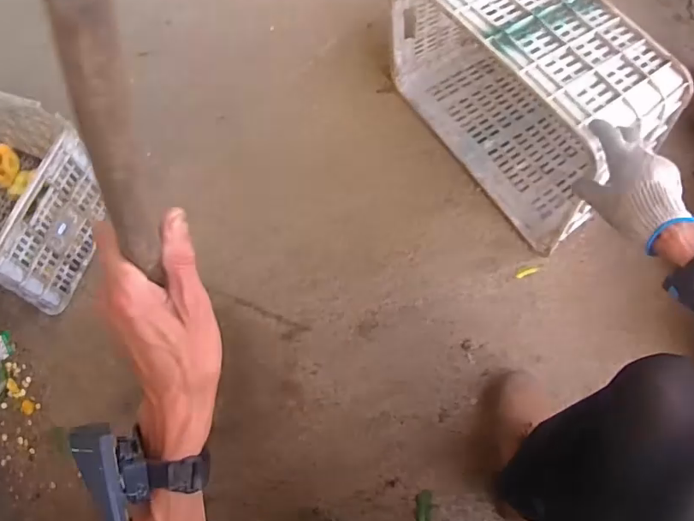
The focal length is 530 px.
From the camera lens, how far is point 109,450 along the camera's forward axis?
11.62 inches

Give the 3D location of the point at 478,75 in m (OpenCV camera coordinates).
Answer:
(0.301, -0.411, 1.115)

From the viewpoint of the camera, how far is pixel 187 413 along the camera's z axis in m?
0.321

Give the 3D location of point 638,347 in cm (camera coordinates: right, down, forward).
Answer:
(52.6, 17.9, 84.8)

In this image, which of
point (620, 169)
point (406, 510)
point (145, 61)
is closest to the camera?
point (620, 169)

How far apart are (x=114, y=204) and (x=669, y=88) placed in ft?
2.646

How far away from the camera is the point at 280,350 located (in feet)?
3.125

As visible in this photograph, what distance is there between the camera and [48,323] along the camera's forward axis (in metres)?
1.047

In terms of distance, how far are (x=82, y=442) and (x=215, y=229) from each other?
81.1 centimetres

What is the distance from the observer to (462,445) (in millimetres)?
844

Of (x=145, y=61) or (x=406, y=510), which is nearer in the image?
(x=406, y=510)

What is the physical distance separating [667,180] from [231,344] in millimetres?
781

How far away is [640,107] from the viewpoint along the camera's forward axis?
26.74 inches

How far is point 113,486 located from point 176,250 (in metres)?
0.163

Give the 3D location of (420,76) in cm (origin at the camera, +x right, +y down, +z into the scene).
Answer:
(16.6, -40.2, 110.8)

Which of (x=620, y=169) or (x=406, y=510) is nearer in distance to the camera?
(x=620, y=169)

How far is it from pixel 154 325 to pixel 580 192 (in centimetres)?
46.9

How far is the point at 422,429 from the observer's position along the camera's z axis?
85.9 centimetres

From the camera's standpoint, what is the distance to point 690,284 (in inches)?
16.81

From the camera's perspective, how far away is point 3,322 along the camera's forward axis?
1037mm

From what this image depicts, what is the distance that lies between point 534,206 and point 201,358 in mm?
837

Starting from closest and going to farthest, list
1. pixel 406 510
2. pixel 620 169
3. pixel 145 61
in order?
pixel 620 169 → pixel 406 510 → pixel 145 61
